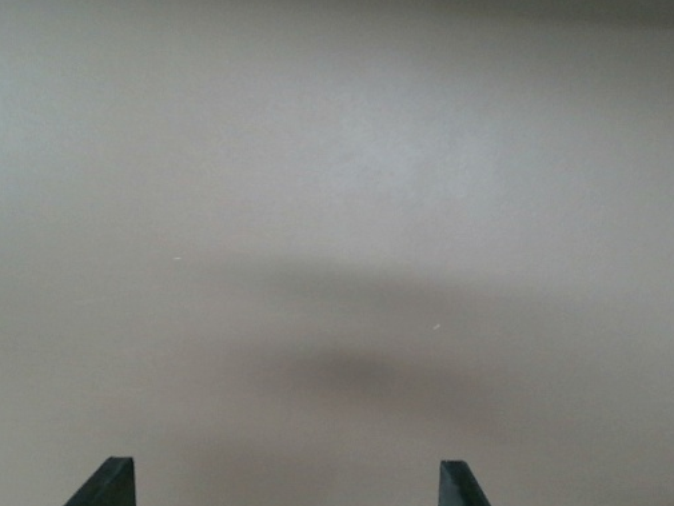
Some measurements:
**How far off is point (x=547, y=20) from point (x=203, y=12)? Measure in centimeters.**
About 32.2 centimeters.

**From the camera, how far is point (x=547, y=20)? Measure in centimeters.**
I'd say 47.5 centimeters.

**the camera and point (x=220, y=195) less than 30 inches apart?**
Yep

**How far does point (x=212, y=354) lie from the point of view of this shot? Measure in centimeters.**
Close to 53.7 centimeters.

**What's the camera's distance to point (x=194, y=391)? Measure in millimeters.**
Point (x=194, y=391) sits about 543 millimeters away.

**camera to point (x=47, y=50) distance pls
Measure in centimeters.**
52.8 centimeters.

